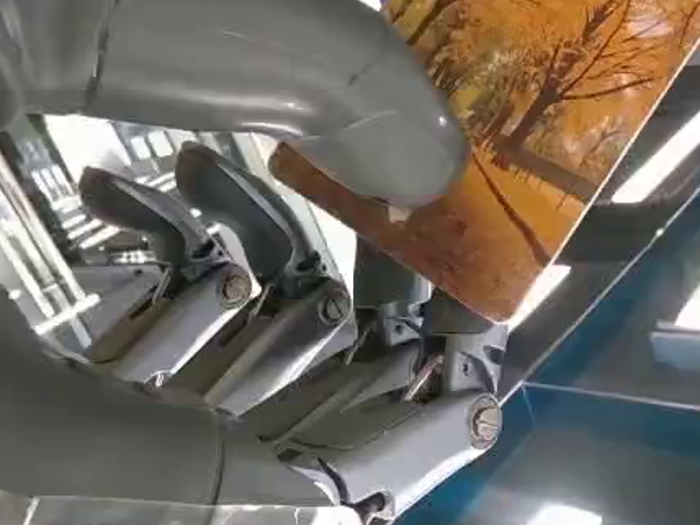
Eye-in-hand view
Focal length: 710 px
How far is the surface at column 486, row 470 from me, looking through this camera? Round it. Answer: 2.5 m
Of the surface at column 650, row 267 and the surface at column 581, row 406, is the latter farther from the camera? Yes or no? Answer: No
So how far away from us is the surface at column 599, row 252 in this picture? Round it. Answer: 3.5 m
